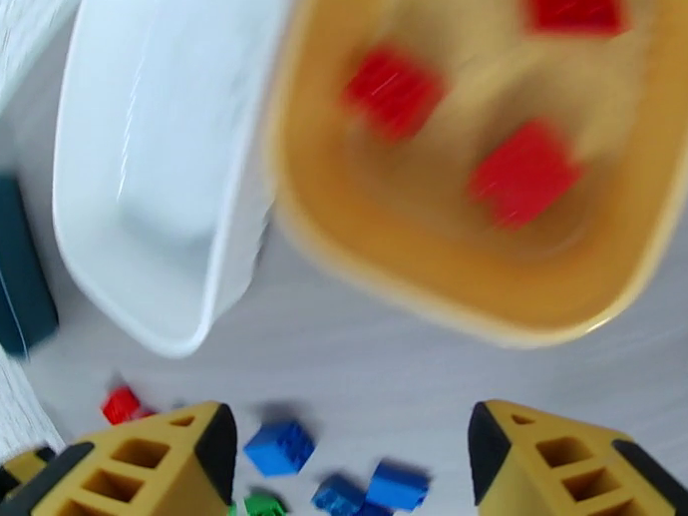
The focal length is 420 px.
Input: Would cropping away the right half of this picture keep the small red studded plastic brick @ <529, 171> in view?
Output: no
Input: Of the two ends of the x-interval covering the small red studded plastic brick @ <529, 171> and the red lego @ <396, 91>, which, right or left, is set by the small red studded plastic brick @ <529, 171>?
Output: right
